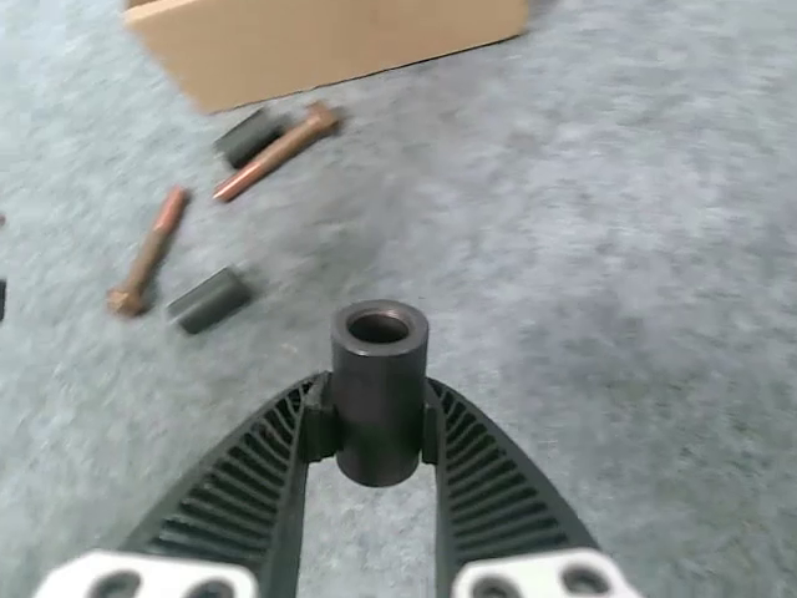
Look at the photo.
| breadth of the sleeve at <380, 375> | 19mm |
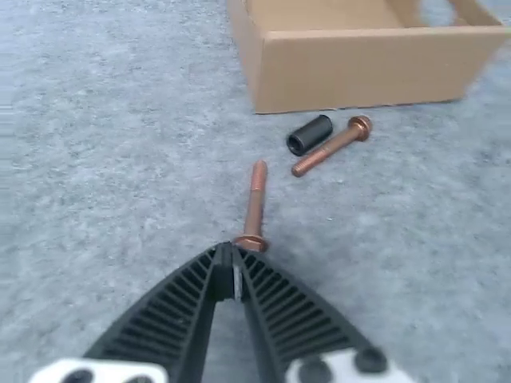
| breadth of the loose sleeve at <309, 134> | 18mm |
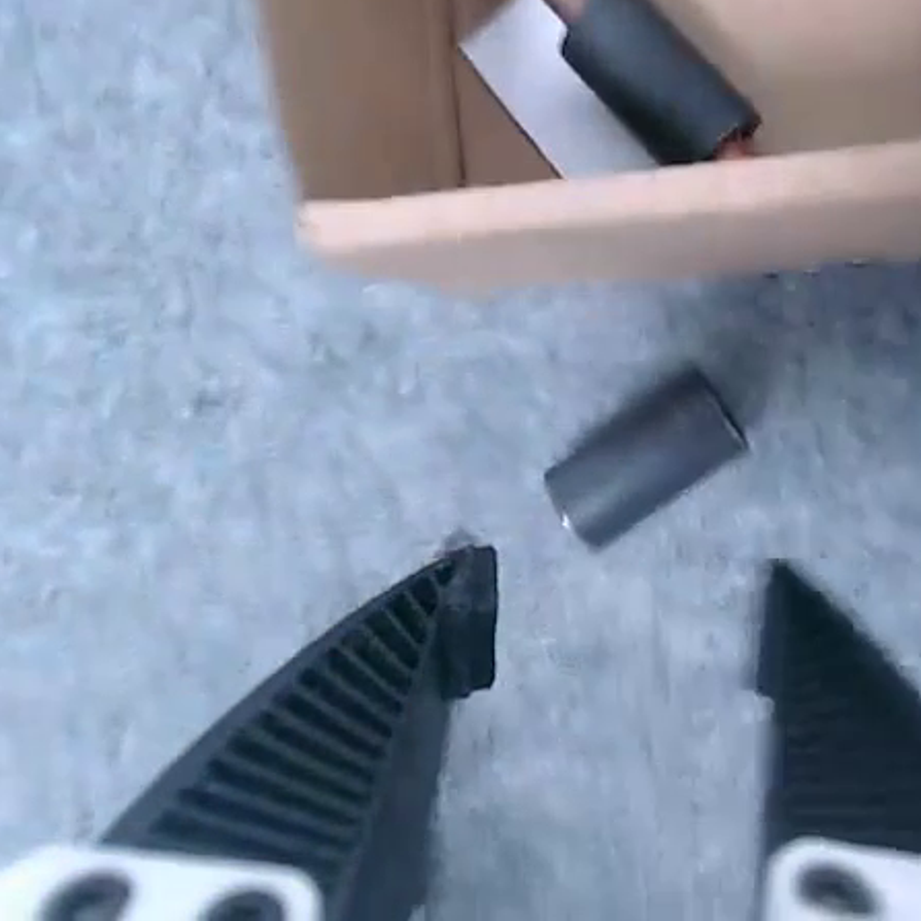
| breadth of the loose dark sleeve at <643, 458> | 18mm |
